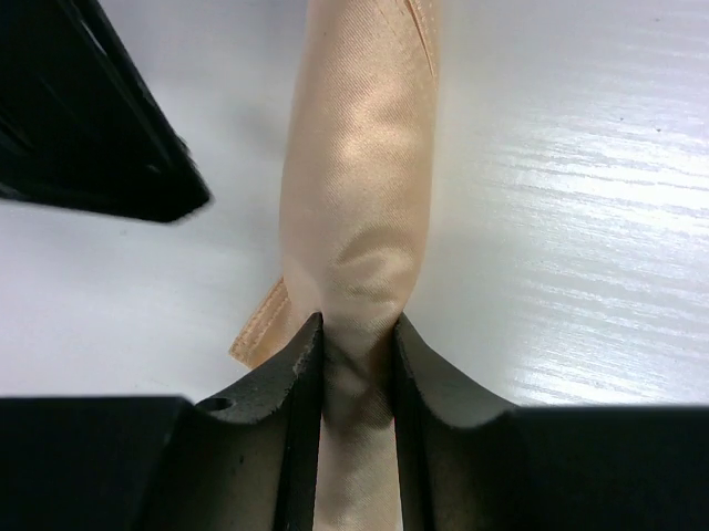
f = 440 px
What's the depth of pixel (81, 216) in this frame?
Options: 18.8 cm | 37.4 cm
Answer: 18.8 cm
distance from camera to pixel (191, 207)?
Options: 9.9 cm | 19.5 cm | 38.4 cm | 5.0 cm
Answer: 9.9 cm
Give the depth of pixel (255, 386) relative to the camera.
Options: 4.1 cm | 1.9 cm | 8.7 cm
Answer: 8.7 cm
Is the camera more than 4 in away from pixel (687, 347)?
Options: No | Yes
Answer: Yes
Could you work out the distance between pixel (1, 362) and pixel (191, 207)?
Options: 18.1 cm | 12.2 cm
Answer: 18.1 cm
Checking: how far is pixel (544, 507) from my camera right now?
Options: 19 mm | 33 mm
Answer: 33 mm
